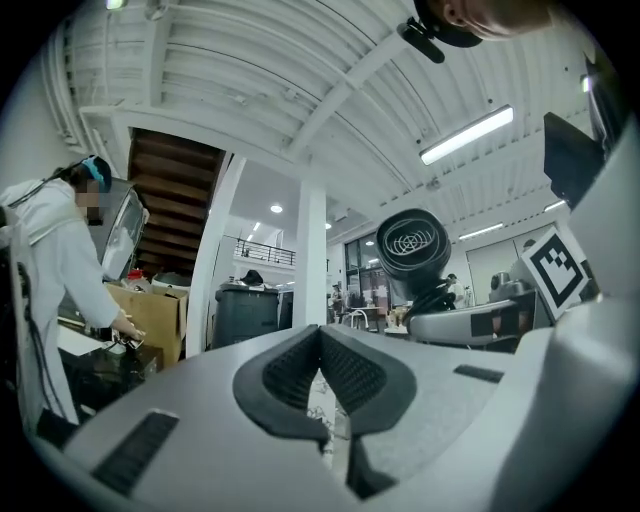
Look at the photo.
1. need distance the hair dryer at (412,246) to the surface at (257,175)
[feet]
17.9
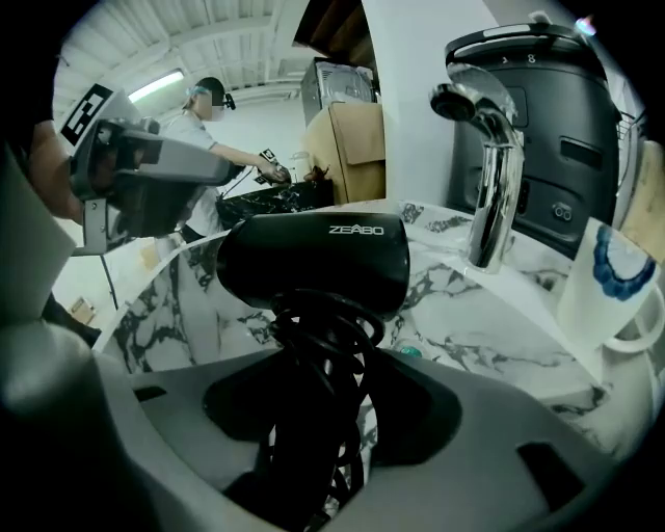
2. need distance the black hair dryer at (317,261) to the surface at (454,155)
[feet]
2.2
